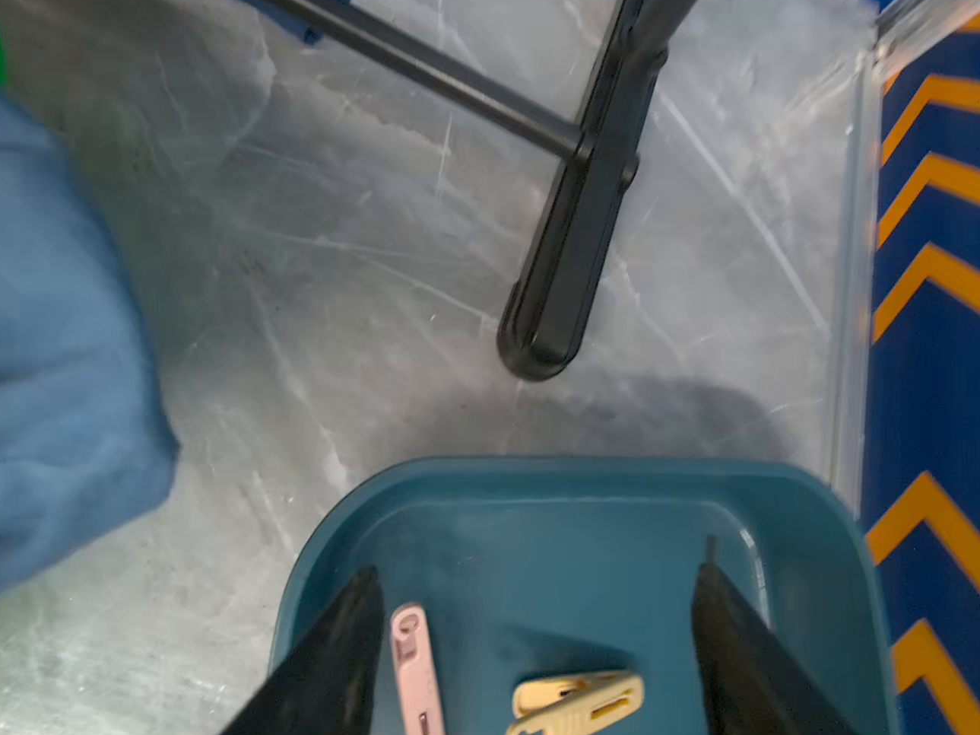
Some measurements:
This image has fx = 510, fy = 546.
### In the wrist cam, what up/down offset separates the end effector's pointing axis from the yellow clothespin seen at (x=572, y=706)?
0.148 m down

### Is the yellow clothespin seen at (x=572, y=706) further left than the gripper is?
No

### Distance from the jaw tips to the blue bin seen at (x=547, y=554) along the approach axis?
0.110 m

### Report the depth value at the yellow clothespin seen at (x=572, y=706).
0.213 m

